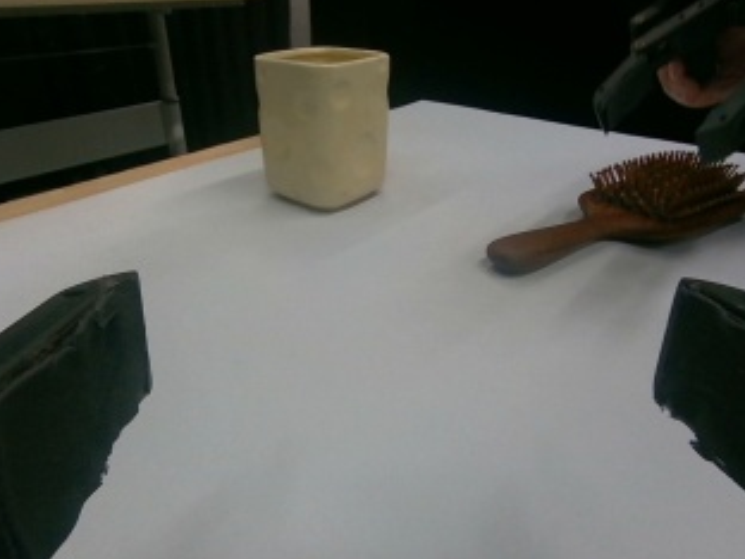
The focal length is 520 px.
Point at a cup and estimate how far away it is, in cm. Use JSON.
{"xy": [323, 125], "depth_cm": 36.6}
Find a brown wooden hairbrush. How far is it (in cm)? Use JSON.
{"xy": [624, 216], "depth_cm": 36.4}
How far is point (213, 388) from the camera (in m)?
0.234
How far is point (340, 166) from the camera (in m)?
0.386
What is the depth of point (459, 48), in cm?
136.9
